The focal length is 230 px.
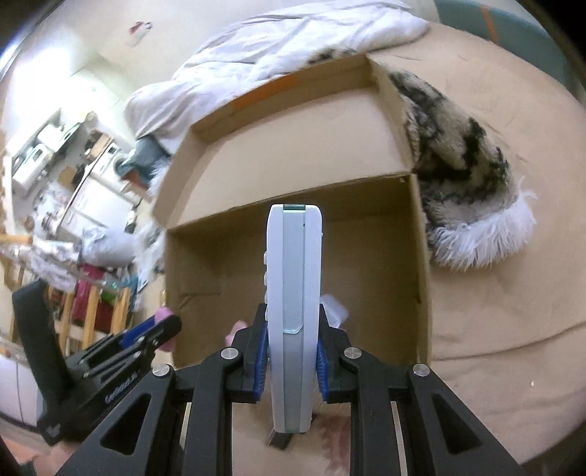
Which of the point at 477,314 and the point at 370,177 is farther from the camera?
the point at 477,314

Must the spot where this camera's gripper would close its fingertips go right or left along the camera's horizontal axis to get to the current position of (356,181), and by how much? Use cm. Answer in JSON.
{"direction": "right", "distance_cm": 4.7}

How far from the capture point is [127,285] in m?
1.387

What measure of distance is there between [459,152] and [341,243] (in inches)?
7.09

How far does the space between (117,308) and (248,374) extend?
1686 mm

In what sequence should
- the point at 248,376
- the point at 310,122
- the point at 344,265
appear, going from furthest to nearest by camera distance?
the point at 344,265, the point at 310,122, the point at 248,376

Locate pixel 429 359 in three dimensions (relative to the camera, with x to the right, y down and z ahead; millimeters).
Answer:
(94, 72, 120)

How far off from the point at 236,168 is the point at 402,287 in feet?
0.737

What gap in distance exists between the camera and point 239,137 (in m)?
0.276

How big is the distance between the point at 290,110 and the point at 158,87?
49.8cm

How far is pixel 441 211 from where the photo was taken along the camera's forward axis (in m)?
0.211

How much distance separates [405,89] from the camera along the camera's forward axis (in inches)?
7.17

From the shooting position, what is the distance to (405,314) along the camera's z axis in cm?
21.6

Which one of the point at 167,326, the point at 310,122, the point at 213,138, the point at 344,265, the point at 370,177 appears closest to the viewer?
the point at 370,177

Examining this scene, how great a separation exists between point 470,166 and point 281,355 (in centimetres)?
26.9

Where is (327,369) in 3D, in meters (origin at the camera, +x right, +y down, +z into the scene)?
(0.013, 0.041, 0.071)

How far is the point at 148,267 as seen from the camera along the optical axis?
1.341ft

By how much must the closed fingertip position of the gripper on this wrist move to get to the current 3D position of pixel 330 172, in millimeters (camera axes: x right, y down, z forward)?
(30, -101, 39)

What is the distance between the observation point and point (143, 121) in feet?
1.484

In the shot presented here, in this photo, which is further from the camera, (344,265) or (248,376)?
(344,265)

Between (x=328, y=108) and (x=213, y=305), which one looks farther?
(x=213, y=305)

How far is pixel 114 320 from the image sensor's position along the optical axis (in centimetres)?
116.3

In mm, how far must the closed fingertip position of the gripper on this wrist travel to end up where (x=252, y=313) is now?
191

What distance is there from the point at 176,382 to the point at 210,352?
261mm

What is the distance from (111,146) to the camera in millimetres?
1993

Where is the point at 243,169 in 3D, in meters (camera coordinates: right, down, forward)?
(-0.053, -0.091, 0.228)

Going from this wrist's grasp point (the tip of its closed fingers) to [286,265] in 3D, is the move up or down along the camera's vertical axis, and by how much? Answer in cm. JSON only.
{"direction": "up", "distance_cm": 3.2}
